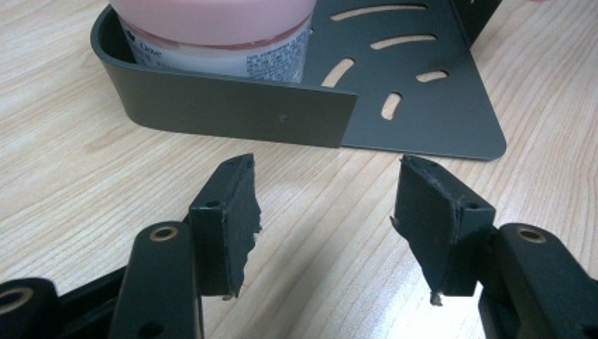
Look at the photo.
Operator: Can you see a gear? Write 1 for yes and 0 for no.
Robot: 0
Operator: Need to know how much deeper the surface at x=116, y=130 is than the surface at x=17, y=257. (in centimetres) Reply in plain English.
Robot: Taking the surface at x=17, y=257 as the reference, the surface at x=116, y=130 is farther away by 3.7 cm.
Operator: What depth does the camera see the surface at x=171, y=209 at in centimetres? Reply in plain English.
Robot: Along the camera's viewing axis, the surface at x=171, y=209 is 13.9 cm out.
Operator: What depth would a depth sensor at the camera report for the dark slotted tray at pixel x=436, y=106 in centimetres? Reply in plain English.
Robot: From the viewpoint of this photo, the dark slotted tray at pixel x=436, y=106 is 19.2 cm away.
